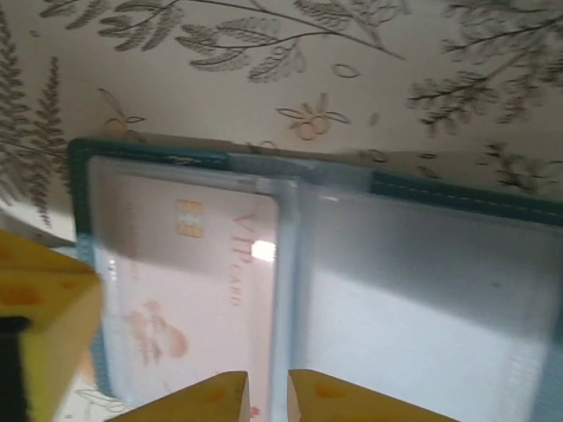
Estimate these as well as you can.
The credit card located at (195, 287) has a depth from the camera of 14.4 cm.
The segment joining the credit card located at (195, 287) and pixel (161, 246) has a length of 1.7 cm.
The estimated distance from pixel (102, 262) to pixel (54, 167) is 3.8 cm.
In the comparison between pixel (54, 167) and pixel (398, 229), the closer to the camera is pixel (398, 229).
From the lens, pixel (386, 87) is about 11.8 cm away.
Pixel (102, 262) appears at a camera distance of 15.5 cm.
Out of pixel (518, 361) and pixel (118, 353), the one further from the camera is pixel (118, 353).
The scene depth at pixel (161, 246) is 14.3 cm.
